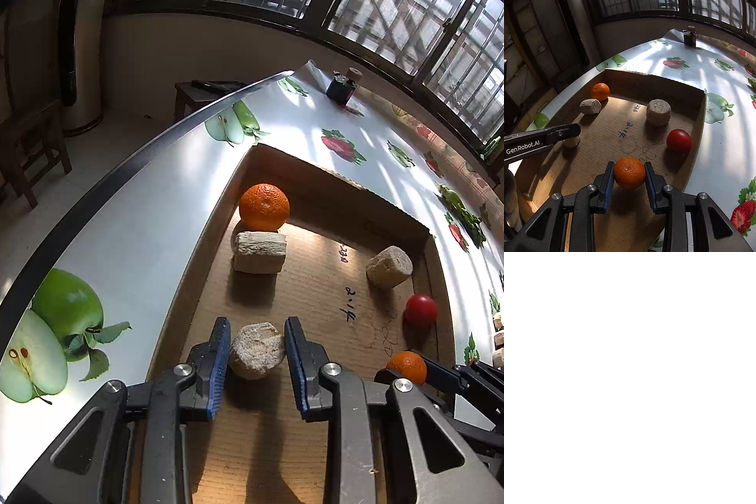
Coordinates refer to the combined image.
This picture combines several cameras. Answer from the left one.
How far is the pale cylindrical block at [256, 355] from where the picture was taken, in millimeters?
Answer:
About 108 mm.
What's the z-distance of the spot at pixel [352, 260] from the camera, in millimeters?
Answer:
Depth: 186 mm.
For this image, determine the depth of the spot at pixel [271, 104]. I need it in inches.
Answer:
11.5 in or so.
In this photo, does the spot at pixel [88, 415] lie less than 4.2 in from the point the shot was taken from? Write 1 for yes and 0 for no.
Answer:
1
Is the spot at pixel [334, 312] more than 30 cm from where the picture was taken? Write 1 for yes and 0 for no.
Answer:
0
